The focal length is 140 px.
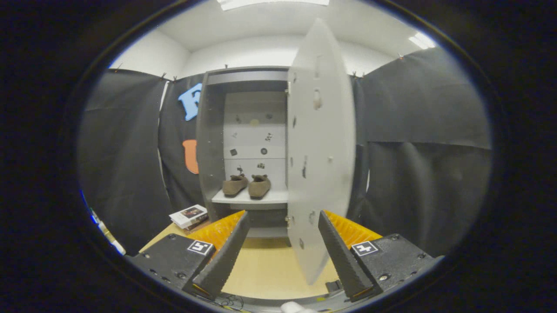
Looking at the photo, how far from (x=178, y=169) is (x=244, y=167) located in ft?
2.000

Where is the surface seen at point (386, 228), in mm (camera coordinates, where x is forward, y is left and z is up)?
(781, -812, -604)

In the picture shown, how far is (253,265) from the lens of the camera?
0.460 m

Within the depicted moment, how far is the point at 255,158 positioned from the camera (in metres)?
0.803

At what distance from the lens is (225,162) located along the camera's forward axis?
0.785 metres

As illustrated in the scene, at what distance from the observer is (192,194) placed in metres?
0.907

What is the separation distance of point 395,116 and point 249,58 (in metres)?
1.365

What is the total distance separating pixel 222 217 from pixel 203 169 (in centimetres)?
34.2

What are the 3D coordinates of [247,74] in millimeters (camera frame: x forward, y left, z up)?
(446, 139, 394)

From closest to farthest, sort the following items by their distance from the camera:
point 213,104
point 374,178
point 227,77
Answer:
point 227,77 < point 213,104 < point 374,178

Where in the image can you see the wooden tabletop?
(265,269)

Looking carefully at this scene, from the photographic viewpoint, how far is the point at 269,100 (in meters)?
0.768

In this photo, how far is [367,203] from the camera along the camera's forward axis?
107.1 centimetres

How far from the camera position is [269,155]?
2.654 feet

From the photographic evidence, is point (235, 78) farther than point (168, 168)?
No

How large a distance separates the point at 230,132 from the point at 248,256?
0.768 metres

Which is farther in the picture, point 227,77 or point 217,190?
point 217,190

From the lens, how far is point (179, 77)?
912mm
